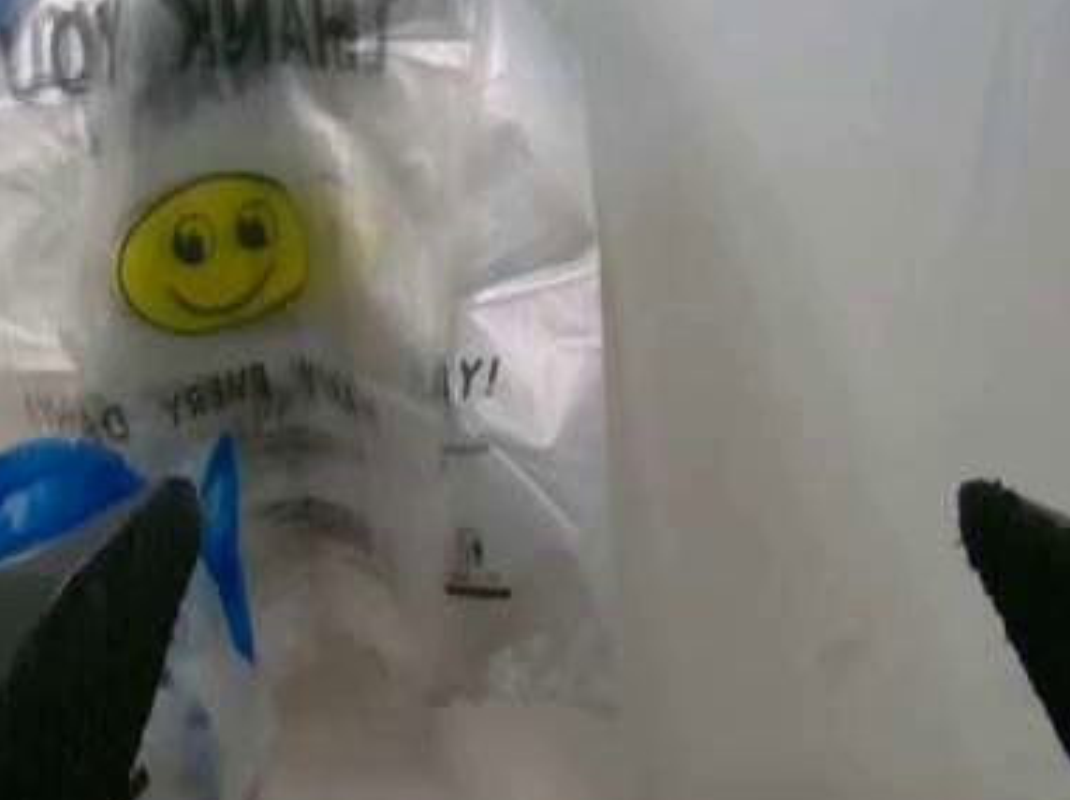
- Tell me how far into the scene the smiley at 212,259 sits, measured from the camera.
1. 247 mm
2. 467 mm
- 2
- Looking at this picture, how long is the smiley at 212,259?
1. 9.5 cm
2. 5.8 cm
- 1
